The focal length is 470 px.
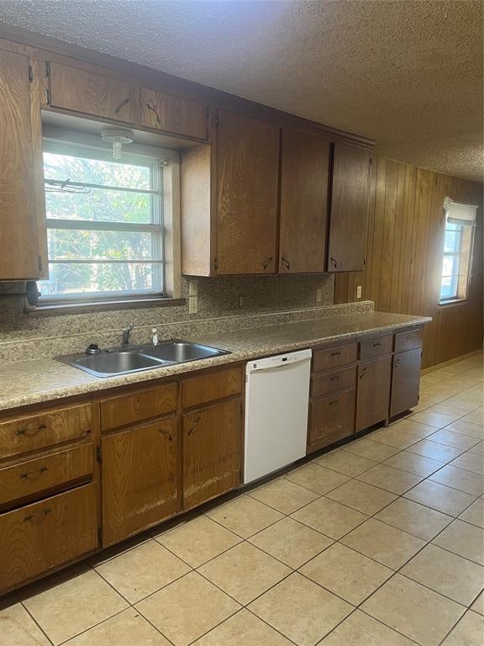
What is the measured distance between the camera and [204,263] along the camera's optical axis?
2.85 m

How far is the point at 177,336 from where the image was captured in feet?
9.80

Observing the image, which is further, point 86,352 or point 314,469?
point 314,469

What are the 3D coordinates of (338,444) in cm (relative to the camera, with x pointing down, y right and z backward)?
(93, 74, -359)

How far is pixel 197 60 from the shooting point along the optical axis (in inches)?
89.1

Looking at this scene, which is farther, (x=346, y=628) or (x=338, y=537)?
(x=338, y=537)

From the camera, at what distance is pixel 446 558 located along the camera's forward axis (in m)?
2.28

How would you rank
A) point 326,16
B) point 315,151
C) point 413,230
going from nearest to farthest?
point 326,16 → point 315,151 → point 413,230

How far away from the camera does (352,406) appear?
3521 millimetres

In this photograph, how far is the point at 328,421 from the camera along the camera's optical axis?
3326 millimetres

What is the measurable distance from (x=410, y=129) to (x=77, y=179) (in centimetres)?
246

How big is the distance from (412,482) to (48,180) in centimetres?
283

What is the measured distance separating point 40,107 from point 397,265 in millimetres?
3901

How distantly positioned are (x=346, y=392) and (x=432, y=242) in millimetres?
2952

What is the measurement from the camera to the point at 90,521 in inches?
82.0

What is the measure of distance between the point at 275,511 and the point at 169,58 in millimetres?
2426

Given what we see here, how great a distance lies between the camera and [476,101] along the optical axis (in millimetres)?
2832

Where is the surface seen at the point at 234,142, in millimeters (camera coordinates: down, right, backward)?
(-1091, -43, -2834)

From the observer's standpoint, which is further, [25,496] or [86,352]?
[86,352]

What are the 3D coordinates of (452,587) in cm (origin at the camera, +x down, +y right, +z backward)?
(117, 93, -208)

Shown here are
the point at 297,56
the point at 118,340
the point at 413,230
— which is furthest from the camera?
the point at 413,230

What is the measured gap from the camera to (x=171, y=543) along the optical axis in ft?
7.68

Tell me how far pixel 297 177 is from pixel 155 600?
8.62 ft
